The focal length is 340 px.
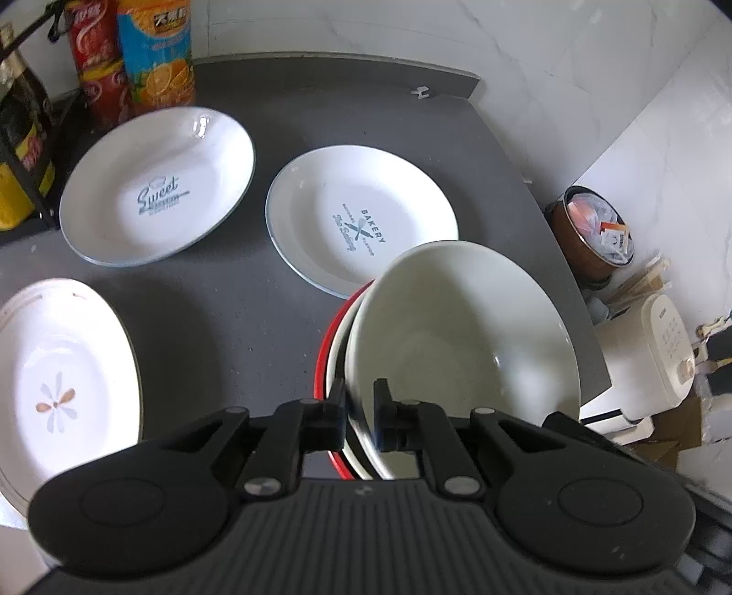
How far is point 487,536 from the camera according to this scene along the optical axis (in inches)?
1.73

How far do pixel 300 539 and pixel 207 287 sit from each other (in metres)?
0.253

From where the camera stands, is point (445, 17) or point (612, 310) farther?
point (612, 310)

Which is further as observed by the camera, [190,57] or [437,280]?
[190,57]

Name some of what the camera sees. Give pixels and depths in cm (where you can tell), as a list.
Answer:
- red bottle (94,60)
- flower-patterned plate (60,389)
- grey worktop (256,316): 26.3 cm
- red bowl (320,366)
- white bowl (462,339): 21.1 cm
- orange juice bottle (156,51): 22.0 cm

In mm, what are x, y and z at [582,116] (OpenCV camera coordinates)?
(507, -432, 570)

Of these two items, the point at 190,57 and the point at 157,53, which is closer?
the point at 157,53

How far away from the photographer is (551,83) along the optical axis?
1.560ft

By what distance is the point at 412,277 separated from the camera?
182 mm

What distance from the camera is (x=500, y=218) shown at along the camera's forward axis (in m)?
0.376

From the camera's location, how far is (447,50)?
1.308ft

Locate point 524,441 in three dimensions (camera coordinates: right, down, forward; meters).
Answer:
(0.044, 0.037, 0.079)

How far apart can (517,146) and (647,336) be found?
0.491 meters

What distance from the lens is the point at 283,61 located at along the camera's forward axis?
355mm

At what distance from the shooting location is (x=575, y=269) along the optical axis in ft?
2.152

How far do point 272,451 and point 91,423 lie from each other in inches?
9.05

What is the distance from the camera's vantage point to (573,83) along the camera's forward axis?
0.472m

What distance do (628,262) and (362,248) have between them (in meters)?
0.671
